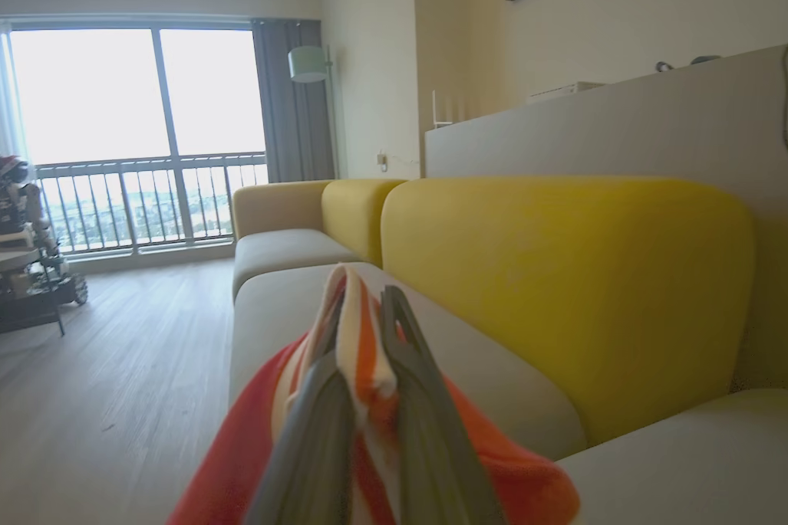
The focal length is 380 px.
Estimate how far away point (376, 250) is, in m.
1.73
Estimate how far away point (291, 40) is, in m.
3.49
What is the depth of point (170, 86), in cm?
341.0
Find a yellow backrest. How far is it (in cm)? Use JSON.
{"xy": [593, 267], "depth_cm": 62.6}
